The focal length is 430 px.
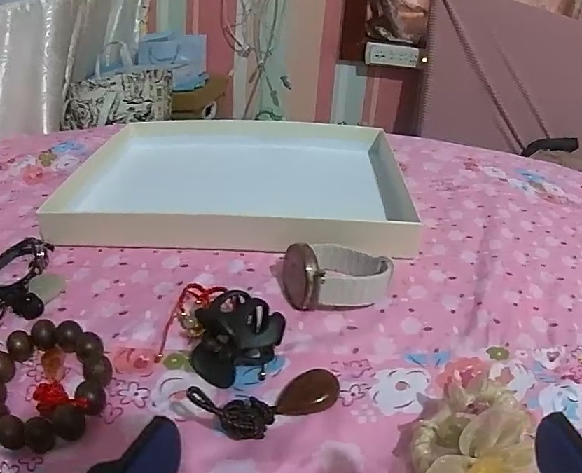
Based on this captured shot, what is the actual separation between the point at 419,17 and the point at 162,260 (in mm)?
1101

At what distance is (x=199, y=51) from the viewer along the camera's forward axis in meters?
1.142

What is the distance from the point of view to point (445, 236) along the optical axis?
0.375 m

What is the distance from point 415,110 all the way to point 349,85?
0.674 ft

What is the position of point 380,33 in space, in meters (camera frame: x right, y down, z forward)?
(0.233, -0.584, 1.115)

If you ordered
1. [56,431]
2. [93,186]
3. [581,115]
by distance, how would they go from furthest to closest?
[581,115]
[93,186]
[56,431]

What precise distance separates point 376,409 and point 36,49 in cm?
79.4

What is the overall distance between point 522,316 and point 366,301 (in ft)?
0.392

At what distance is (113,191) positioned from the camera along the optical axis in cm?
43.9

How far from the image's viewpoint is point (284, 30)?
113.0 cm

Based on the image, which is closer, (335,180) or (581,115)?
(335,180)

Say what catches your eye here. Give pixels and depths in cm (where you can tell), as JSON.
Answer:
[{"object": "black cord necklace", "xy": [15, 275]}, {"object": "brown bead bracelet", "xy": [43, 384]}, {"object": "white-strap watch", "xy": [337, 275]}, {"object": "brown teardrop pendant", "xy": [315, 392], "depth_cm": 22.3}, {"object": "patterned bag", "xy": [120, 100], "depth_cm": 83.1}, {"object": "cream flower scrunchie", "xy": [474, 454], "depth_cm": 16.5}]

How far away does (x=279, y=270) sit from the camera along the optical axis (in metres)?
0.330

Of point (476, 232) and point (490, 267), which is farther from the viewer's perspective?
point (476, 232)

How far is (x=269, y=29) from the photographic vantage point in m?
1.132

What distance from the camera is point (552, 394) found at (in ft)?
0.720

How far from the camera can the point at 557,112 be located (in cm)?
103.0

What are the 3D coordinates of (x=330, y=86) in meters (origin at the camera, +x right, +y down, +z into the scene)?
(0.103, -0.439, 1.207)
